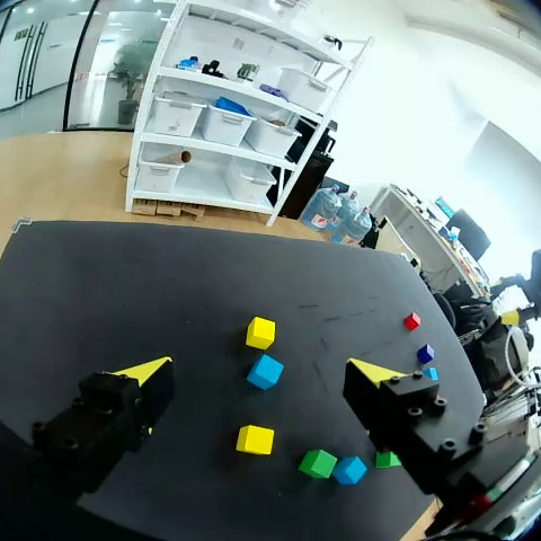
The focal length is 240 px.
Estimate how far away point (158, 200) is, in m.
1.50
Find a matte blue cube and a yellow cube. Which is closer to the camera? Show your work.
Matte blue cube: at (426, 354), depth ≈ 42.8 cm
Yellow cube: at (262, 329), depth ≈ 30.5 cm
Depths: 30.5 < 42.8
Closer: yellow cube
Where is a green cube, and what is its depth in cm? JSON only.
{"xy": [319, 462], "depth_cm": 20.5}
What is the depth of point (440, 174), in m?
2.32
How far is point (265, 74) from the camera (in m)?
1.24
